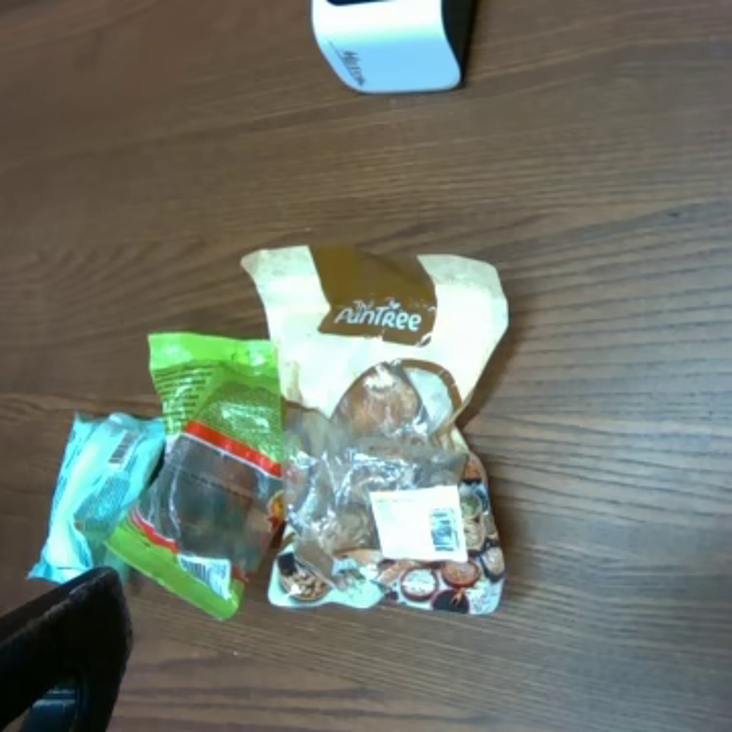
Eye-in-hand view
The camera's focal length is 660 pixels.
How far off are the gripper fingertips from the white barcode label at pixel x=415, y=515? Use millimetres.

Something like 260mm.

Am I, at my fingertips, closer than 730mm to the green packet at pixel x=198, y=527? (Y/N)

Y

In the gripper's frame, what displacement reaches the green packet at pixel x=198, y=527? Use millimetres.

Go 149mm to the left, 183mm down and 246mm forward.

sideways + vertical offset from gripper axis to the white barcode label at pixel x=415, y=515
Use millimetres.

You'd move 16mm to the left and 148mm down.

